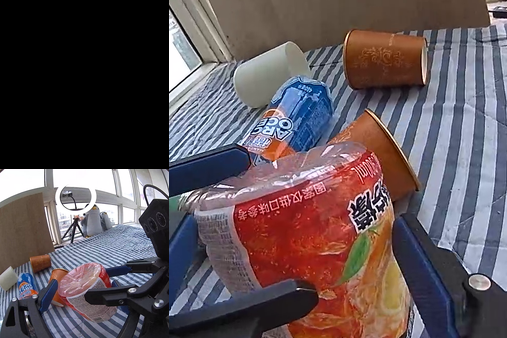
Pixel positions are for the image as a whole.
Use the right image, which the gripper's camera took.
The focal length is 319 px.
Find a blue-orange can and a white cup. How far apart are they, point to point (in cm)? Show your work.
Blue-orange can: pixel (292, 125), depth: about 29.4 cm
White cup: pixel (266, 79), depth: about 43.3 cm
Gap in the image plane: about 7.5 cm
Depth gap = 43.3 - 29.4 = 13.9 cm
Distance = sqrt(gap in the image plane^2 + depth gap^2) = sqrt(7.5^2 + 13.9^2) = 15.8 cm
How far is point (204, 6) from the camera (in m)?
0.771
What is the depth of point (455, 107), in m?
0.277
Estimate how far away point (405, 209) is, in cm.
22.1
